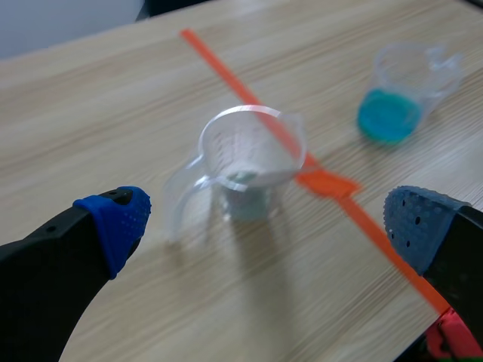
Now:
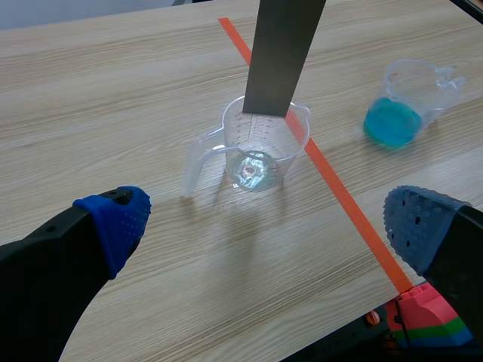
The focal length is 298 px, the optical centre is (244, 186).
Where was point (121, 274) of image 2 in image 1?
[106, 353]
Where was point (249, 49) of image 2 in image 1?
[218, 58]
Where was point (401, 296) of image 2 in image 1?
[441, 318]
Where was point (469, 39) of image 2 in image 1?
[446, 15]
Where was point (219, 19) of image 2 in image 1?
[181, 32]
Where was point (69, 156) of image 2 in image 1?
[27, 214]
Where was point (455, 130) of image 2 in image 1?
[455, 113]
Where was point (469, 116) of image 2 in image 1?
[465, 95]
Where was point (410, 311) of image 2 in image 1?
[458, 337]
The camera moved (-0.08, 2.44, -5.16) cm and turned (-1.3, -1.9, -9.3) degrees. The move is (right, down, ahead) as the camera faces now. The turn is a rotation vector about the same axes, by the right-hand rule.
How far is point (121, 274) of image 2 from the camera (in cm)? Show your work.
In image 1: (106, 353)
Lens distortion: small
Corrected for the turn = (106, 353) rotated by (1.3, 1.9, 9.3) degrees = (95, 319)
Shift in y = 319 - 274 = 45 px
Pixels from centre = 319 - 186 = 133 px
Depth = (focal length * move down - pixels from centre * move ahead) / shift = (298 * 2.44 - 133 * (-5.16)) / 45 = (727.12 - (-686.28)) / 45 = 1413.4 / 45 = 31.4 cm
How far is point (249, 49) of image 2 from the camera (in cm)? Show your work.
In image 1: (218, 58)
Lens distortion: small
Corrected for the turn = (218, 58) rotated by (1.3, 1.9, 9.3) degrees = (249, 48)
Shift in y = 48 - 49 = -1 px, too small to triangulate
Estimated depth: about 51.1 cm
